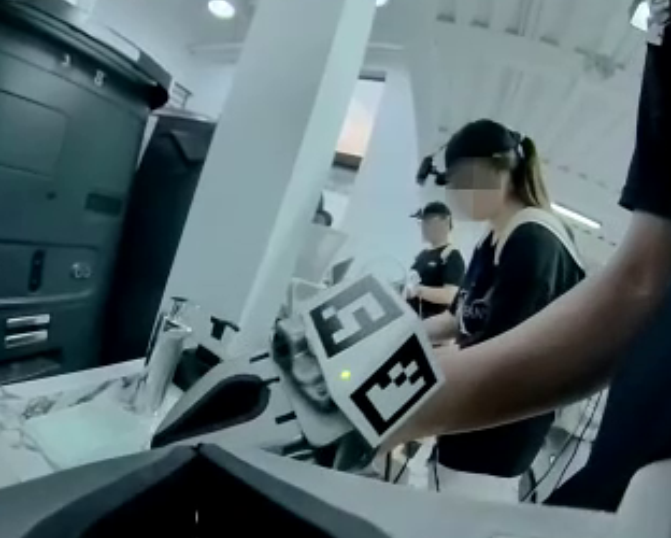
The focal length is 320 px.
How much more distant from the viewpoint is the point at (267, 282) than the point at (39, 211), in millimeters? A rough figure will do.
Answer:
~352 millimetres
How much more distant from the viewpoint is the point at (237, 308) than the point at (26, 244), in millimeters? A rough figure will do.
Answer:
~306 millimetres
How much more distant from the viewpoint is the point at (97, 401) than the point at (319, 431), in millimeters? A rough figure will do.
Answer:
~122 millimetres
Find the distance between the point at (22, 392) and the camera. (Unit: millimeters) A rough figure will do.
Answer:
~223 millimetres
